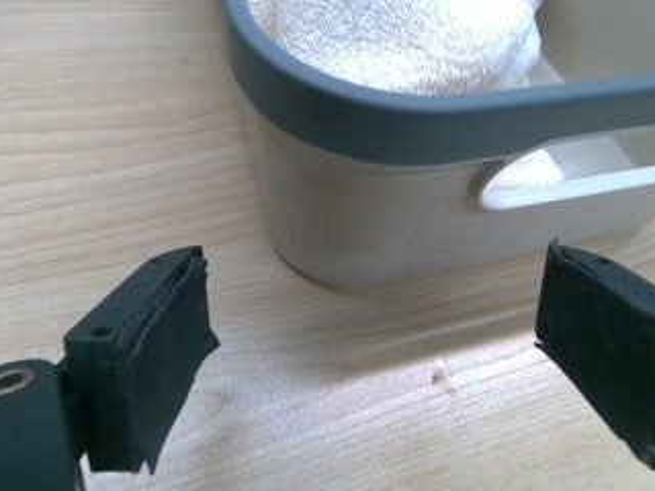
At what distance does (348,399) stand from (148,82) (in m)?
0.171

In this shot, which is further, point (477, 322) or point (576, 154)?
point (576, 154)

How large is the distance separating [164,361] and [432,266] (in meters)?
0.108

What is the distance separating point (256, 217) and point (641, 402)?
135mm

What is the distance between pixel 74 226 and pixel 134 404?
121mm

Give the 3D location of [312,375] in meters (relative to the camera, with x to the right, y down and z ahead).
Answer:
(-0.005, 0.042, 0.144)

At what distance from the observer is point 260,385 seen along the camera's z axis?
141 millimetres

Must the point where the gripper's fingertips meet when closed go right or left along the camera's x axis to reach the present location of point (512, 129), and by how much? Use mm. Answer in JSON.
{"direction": "right", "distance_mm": 28}

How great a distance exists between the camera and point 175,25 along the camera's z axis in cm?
23.6

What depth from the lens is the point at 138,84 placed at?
0.209 meters

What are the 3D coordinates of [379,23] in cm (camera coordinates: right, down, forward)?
(1.3, -5.7, 11.3)

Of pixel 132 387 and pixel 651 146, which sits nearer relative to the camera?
pixel 132 387

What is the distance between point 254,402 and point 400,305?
0.198 ft

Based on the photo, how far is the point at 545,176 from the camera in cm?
16.9

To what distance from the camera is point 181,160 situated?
0.186 metres

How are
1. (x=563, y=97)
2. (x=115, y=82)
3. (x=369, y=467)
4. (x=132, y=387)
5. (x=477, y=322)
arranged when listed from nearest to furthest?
(x=132, y=387) → (x=563, y=97) → (x=369, y=467) → (x=477, y=322) → (x=115, y=82)

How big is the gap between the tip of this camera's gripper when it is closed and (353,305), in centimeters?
4.8

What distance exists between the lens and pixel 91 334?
0.065 m

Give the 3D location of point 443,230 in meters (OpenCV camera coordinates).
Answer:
(0.034, -0.005, 0.132)

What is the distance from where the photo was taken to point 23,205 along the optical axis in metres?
0.166

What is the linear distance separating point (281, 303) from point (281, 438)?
0.044 m

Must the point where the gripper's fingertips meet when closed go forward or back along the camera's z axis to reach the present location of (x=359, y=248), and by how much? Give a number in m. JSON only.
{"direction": "forward", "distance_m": 0.020}

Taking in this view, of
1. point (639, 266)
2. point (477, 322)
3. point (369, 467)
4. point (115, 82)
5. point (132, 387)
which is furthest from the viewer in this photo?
point (115, 82)

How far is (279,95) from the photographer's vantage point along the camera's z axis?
87 millimetres

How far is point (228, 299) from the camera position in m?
0.155

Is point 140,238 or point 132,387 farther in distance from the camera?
point 140,238

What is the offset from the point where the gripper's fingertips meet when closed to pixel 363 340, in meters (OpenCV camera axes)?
(0.003, 0.025, 0.039)
